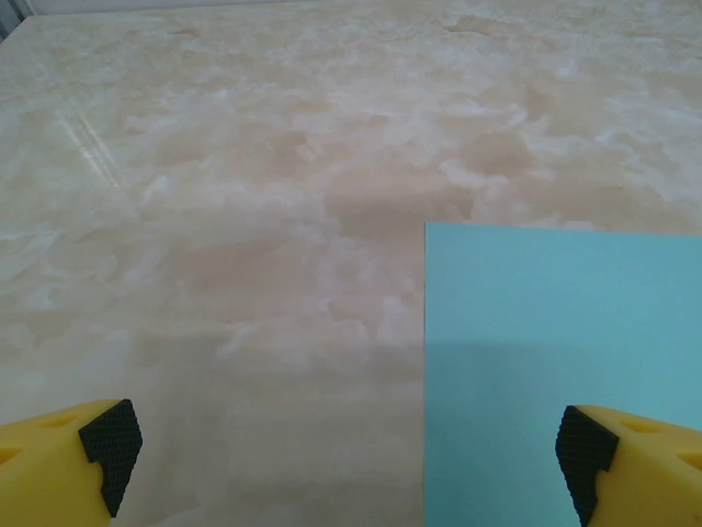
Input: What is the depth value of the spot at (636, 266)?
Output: Approximately 17.9cm.
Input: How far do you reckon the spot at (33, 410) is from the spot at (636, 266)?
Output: Somewhere around 24.4cm.
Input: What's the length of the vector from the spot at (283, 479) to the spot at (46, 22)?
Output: Straight line: 43.0cm.
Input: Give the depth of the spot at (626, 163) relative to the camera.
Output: That's 21.7cm.
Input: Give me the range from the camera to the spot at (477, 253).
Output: That's 18.8cm.
